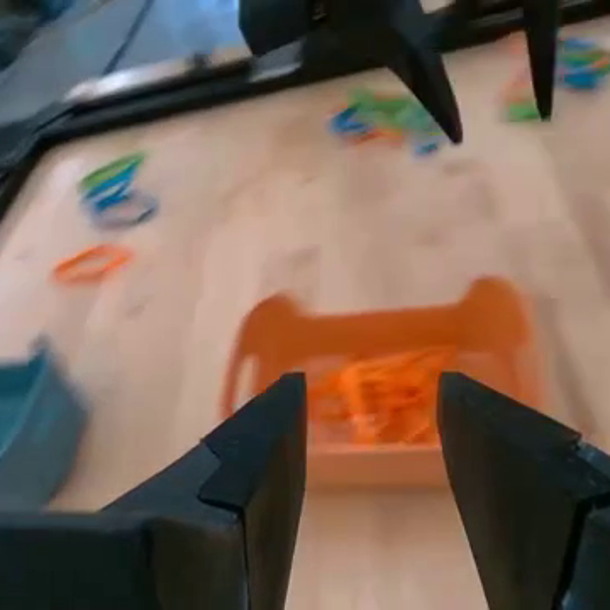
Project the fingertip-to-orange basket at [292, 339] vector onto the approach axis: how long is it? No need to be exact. roughly 8 inches
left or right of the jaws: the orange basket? left
